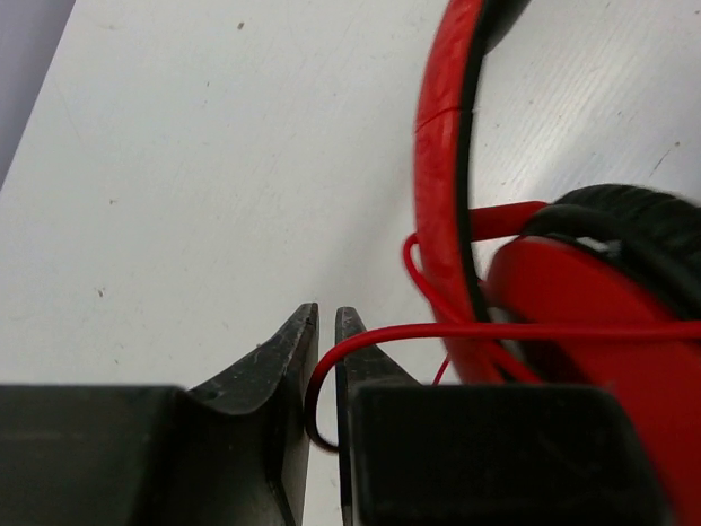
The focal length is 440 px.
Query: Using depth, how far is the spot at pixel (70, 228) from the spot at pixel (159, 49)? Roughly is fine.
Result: 8 inches
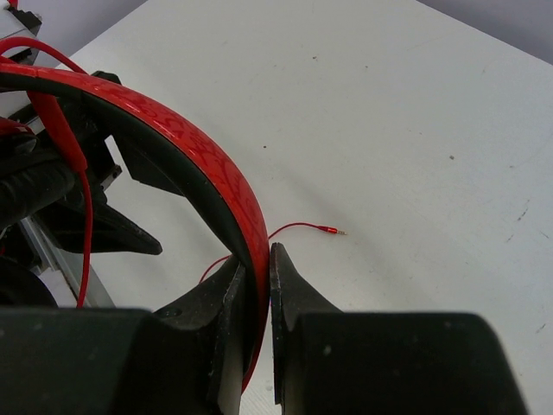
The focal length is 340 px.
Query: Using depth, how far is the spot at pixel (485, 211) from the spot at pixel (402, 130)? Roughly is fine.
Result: 6 inches
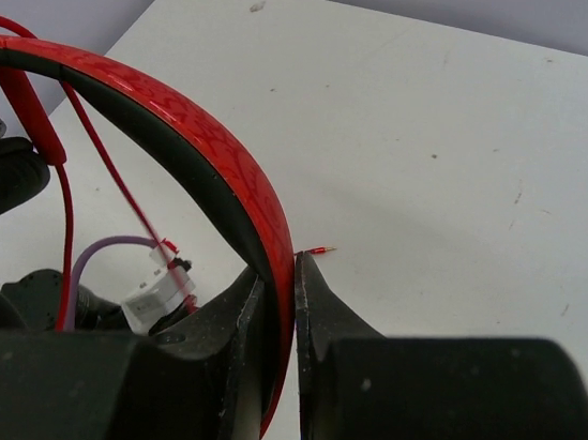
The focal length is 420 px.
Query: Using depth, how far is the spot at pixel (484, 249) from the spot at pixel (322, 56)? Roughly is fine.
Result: 16 inches
